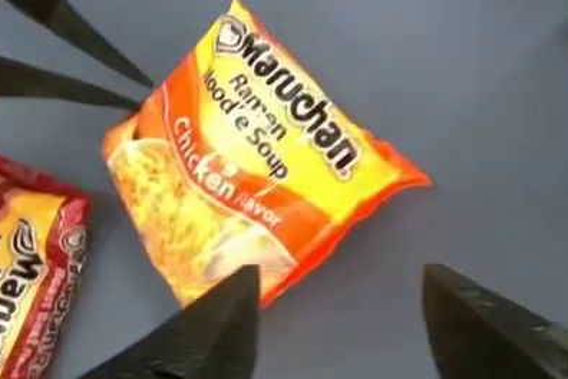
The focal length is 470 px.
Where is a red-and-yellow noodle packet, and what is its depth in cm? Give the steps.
Position in the image: (251, 171)
Edges: (160, 272), (326, 97)
Apparent size = √((326 − 160)² + (272 − 97)²) = 241 px
Physical size ≈ 10.5 cm
Depth = focal length × physical size / apparent size = 470 × 10.5 / 241 = 20.5 cm
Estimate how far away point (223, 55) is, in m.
0.216
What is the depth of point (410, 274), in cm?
19.7
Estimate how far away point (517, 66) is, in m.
0.203
